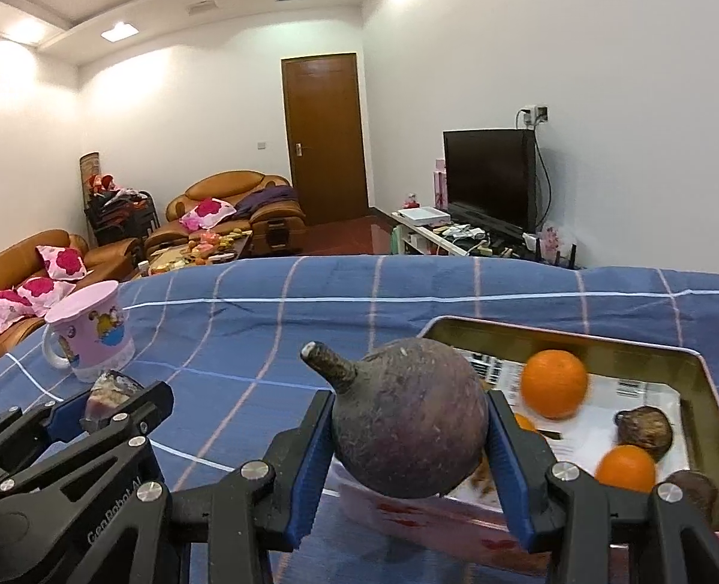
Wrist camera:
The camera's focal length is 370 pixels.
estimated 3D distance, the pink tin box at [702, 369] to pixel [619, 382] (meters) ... 0.066
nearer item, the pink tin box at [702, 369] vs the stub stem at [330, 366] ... stub stem
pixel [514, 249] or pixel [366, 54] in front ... pixel [514, 249]
